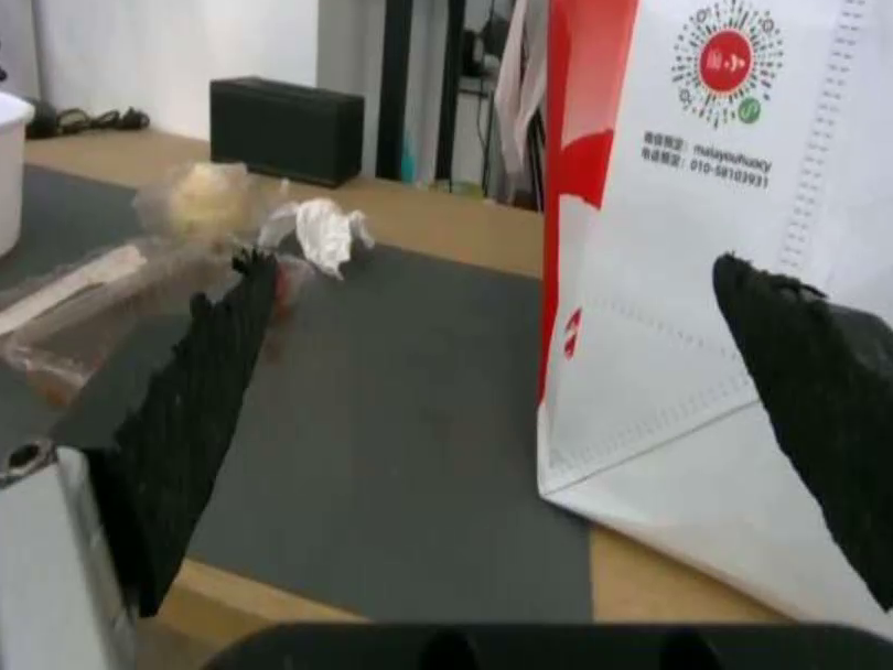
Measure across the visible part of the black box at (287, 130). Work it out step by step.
Physical span ≈ 22.3 cm
Edges: (210, 116), (361, 144)
Span in the image = √((361 - 210)² + (144 - 116)²) = 154 px
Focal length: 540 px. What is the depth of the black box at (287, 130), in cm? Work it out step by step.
Depth = focal length · physical span / span in the image = 540 · 22.3 / 154 = 78.2 cm
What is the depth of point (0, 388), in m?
0.330
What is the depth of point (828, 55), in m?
0.229
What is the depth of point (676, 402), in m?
0.267
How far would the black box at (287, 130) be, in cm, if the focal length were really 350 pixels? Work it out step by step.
Depth = focal length · physical span / span in the image = 350 · 22.3 / 154 = 50.7 cm
